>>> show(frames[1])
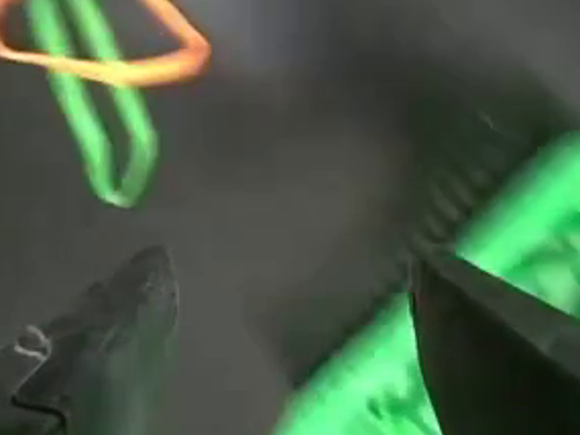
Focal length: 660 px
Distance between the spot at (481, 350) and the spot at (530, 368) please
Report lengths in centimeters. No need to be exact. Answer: around 1 cm
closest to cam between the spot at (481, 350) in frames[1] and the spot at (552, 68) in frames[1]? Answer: the spot at (481, 350) in frames[1]
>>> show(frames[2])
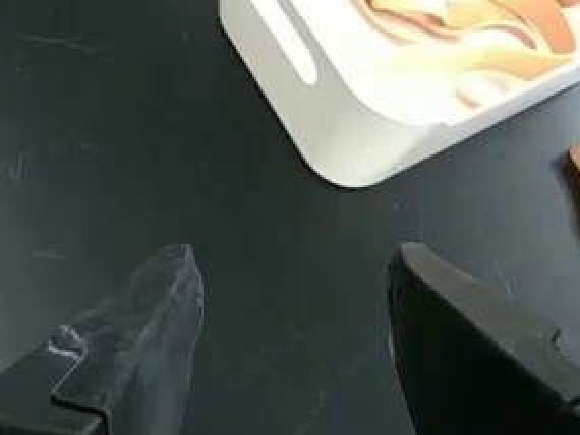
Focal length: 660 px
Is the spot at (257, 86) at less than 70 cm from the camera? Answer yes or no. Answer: yes
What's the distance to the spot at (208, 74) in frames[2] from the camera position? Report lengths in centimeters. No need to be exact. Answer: around 31 cm
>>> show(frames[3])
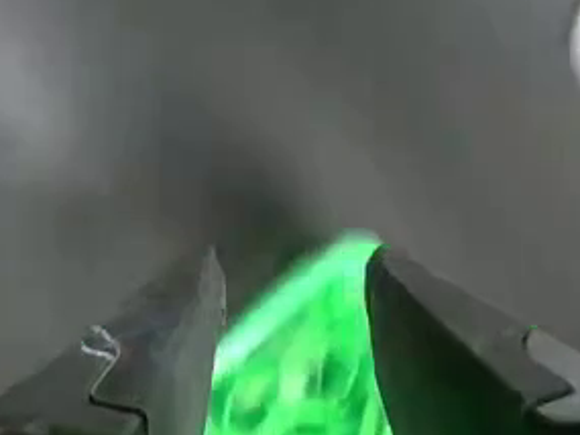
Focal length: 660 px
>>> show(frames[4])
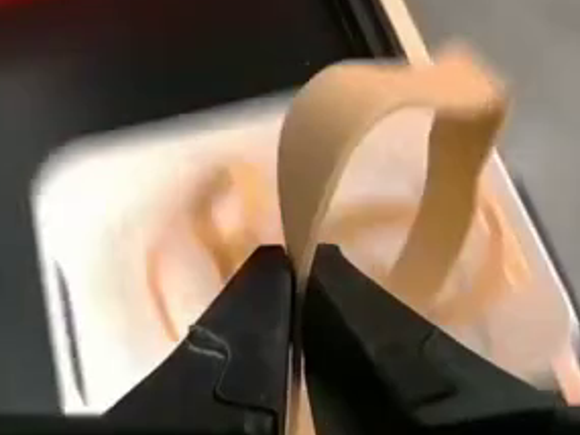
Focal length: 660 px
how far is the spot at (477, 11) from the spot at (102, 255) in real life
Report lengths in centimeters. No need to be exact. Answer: around 122 cm
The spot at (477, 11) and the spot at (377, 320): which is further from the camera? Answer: the spot at (477, 11)
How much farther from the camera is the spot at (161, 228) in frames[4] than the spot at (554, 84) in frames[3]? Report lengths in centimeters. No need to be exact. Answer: 6 cm
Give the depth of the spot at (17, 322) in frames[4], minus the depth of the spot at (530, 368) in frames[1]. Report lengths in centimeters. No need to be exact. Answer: 25 cm
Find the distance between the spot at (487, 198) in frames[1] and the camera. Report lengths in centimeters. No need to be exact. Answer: around 21 cm
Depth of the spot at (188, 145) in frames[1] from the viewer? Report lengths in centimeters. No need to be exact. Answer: around 21 cm
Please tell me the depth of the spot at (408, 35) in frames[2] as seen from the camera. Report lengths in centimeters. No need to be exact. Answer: around 32 cm
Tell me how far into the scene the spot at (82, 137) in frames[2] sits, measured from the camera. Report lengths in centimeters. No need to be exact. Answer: around 28 cm
